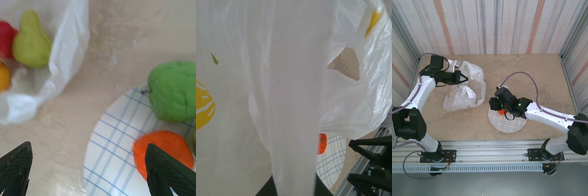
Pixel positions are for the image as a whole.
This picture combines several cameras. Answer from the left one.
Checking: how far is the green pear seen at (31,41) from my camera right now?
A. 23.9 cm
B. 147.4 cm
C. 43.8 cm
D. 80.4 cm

A

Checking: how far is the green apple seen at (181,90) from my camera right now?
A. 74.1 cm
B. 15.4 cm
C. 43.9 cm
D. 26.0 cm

B

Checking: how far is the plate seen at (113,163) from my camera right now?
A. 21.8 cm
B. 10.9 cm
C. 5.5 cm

A

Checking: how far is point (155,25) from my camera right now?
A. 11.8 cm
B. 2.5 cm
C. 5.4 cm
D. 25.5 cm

D

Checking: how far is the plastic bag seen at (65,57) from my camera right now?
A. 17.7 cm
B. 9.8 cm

A

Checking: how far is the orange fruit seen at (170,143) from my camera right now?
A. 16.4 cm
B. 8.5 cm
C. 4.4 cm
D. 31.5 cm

A

